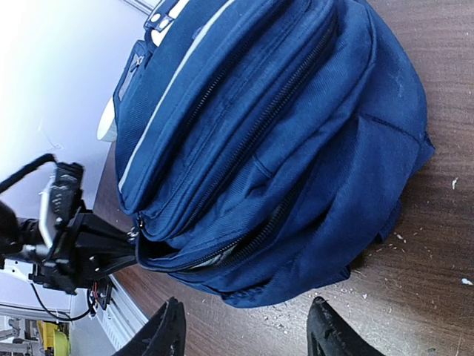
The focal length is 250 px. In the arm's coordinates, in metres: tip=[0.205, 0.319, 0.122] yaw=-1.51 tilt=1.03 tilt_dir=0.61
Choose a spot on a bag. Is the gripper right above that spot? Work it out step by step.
Bag: at (281, 134)
Where the gripper would land: (341, 289)
Gap right in the image: about 0.016 m (measured parallel to the ground, though from here the point appears left of the landing spot)
Gap up in the image: about 0.081 m
Image right, in the arm's axes = (cos(yaw), sin(yaw)) = (cos(-1.51), sin(-1.51)) = (0.061, -0.998)
Image up, in the arm's axes = (-sin(yaw), cos(yaw)) = (0.998, 0.061)
Move = gap right * image right + gap up * image up = 0.016 * (0.061, -0.998) + 0.081 * (0.998, 0.061) = (0.082, -0.011) m
New position = tip + move = (0.205, 0.319) + (0.082, -0.011) = (0.287, 0.308) m
Distance to move = sqrt(0.082^2 + (-0.011)^2) = 0.083 m
Lined up (within 0.02 m)? 0.083 >= 0.02, so no
